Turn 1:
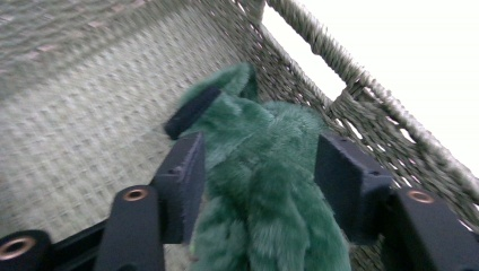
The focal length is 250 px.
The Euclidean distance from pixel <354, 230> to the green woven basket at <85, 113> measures 10.1 inches.
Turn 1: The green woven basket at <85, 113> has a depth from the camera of 9.5 inches.
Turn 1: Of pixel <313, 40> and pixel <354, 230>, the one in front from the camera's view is pixel <354, 230>.
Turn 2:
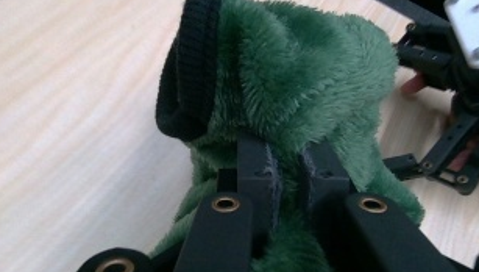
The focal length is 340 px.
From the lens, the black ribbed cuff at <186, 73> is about 3.7 inches away.
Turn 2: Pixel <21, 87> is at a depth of 10.1 inches.
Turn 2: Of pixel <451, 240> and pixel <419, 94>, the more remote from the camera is pixel <419, 94>.
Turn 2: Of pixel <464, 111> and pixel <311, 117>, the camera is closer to pixel <311, 117>.
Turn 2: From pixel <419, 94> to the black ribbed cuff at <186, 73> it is 11.5 inches.
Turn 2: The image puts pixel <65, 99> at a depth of 10.1 inches.
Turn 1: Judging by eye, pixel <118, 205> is 2.5 inches from the camera.
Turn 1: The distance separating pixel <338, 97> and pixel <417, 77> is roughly 6.6 inches.
